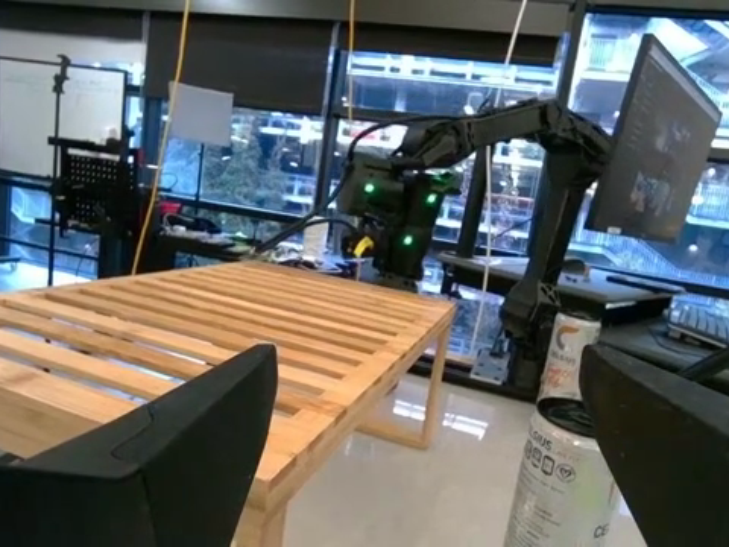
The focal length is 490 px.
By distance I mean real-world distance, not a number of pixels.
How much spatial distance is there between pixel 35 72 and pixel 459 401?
464.9 cm

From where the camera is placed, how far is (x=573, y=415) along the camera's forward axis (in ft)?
0.953

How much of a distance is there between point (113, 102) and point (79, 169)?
147.2 centimetres

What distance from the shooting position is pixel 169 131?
3.051 meters

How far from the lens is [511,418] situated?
0.658 meters

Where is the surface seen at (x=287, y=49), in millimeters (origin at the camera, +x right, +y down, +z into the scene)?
(-526, -1547, 3419)

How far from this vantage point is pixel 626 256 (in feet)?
10.733

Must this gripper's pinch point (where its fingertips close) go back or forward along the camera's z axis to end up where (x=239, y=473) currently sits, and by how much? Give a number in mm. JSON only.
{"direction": "back", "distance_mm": 22}

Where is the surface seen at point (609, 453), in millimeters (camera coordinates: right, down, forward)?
(48, 35, 93)

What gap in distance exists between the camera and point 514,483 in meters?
0.497

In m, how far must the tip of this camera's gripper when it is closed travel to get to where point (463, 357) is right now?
0.768

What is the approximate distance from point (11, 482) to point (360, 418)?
0.703 feet

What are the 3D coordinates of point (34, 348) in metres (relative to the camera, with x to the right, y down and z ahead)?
(-0.156, 0.036, 0.235)

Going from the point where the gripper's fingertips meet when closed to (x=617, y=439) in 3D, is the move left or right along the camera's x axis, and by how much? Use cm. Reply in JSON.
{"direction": "right", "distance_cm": 3.4}

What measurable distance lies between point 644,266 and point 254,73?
302.0 cm

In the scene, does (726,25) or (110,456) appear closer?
(110,456)

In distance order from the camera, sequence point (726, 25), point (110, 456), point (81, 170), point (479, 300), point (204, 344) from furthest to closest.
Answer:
point (726, 25) > point (81, 170) > point (479, 300) > point (204, 344) > point (110, 456)

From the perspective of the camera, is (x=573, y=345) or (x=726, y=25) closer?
(x=573, y=345)

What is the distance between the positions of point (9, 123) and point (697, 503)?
203.08 inches

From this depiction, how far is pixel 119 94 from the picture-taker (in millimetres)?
3696

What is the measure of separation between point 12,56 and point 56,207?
2.300m

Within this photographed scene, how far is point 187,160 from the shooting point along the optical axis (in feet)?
12.044

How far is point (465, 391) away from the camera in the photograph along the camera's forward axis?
738mm

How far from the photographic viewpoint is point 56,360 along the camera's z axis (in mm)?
227

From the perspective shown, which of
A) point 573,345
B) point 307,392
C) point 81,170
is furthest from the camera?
point 81,170

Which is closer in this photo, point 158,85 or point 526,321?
point 526,321

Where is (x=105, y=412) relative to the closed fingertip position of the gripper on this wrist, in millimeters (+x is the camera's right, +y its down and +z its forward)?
(-111, 32, 77)
